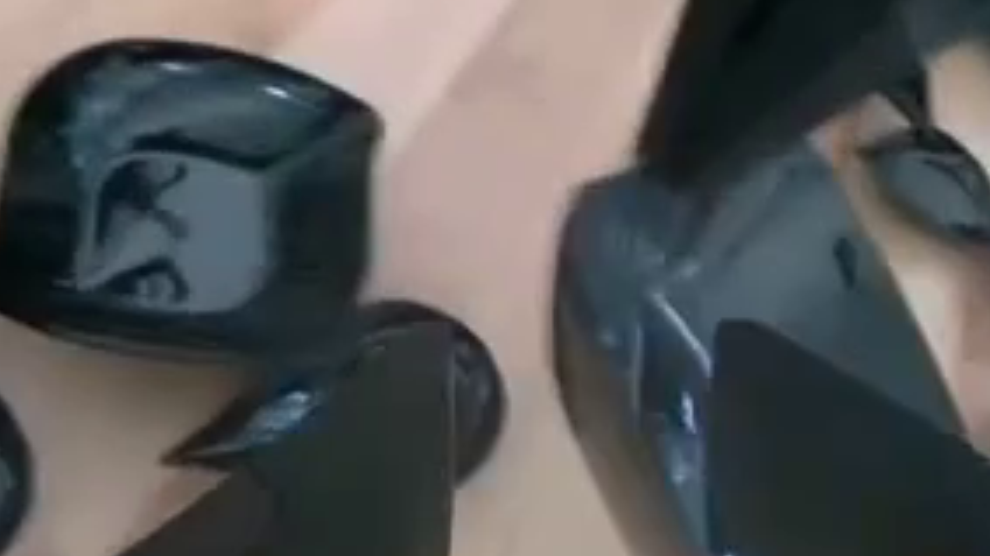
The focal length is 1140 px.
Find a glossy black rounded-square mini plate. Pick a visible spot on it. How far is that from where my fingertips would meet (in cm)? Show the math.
Where the fingertips would meet: pixel (598, 369), depth: about 10.9 cm
Glossy black rounded-square mini plate: pixel (183, 218), depth: about 26.4 cm
Ahead = object depth - fingertip depth = 26.4 - 10.9 = 15.5 cm
Right of the fingertips: about -8.1 cm
Down from the fingertips: about -0.9 cm
Straight-line distance = sqrt(ahead^2 + right^2 + down^2) = sqrt(15.5^2 + (-8.1)^2 + (-0.9)^2) = 17.5 cm
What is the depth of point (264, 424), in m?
0.26
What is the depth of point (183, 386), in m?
0.27
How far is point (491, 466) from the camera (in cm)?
30.0
